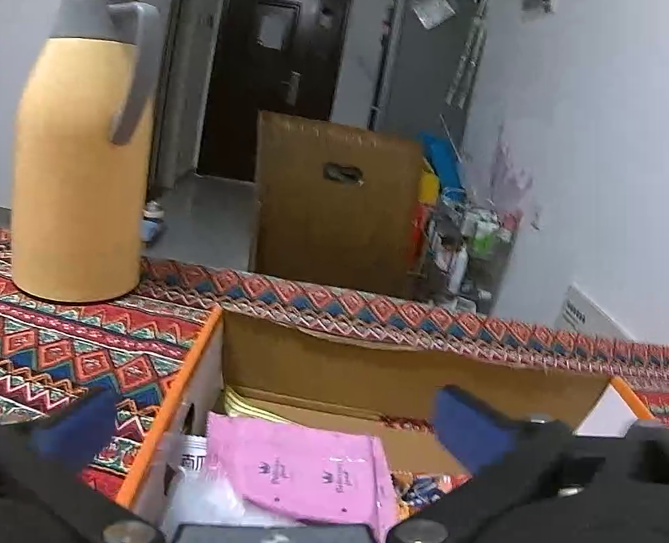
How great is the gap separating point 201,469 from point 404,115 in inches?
112.27

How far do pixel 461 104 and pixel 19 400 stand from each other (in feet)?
9.623

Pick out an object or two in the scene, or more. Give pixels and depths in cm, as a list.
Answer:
- pink packet [302, 472]: 20.8 cm
- yellow thermos jug [82, 142]: 37.5 cm

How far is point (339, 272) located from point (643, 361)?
68.9cm

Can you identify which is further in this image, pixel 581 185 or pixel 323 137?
pixel 581 185

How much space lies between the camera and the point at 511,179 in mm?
2100

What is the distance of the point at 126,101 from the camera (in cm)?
36.3

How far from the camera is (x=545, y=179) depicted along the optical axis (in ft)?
5.822

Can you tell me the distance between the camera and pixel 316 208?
1.064 meters

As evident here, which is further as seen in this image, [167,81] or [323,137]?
[167,81]

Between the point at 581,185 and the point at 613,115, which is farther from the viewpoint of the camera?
the point at 581,185

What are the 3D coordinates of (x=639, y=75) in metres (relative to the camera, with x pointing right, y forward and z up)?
(0.920, 1.191, 0.566)

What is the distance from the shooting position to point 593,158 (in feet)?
4.748

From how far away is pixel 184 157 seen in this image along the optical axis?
4.236 meters

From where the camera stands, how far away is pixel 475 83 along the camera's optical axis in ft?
9.054

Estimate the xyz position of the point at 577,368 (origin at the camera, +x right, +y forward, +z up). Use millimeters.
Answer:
(290, 533, -113)

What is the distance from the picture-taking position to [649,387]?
513mm

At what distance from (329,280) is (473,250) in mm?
993
